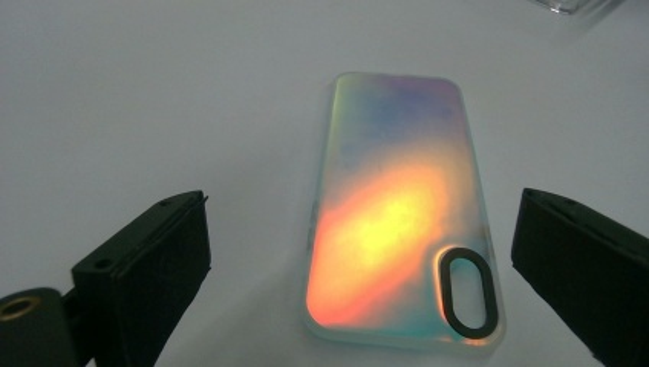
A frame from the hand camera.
- Does the phone measure less than 10 cm from side to side?
a) Yes
b) No
- a
